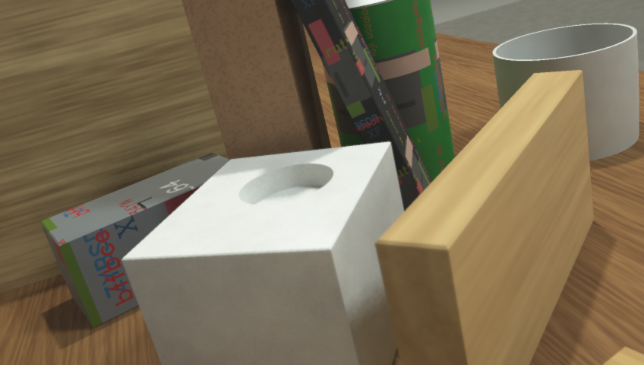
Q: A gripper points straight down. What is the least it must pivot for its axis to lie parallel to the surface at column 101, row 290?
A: approx. 0 degrees
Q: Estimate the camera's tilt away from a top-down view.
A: approx. 69 degrees
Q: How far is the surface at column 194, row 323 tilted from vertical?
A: approx. 0 degrees
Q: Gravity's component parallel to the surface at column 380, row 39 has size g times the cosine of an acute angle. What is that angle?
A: approx. 0 degrees
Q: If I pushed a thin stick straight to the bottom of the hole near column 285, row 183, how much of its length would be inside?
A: approx. 1 centimeter
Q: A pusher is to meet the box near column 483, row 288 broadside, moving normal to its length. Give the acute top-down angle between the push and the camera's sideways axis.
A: approx. 37 degrees
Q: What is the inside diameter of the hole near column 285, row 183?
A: approx. 4 centimeters
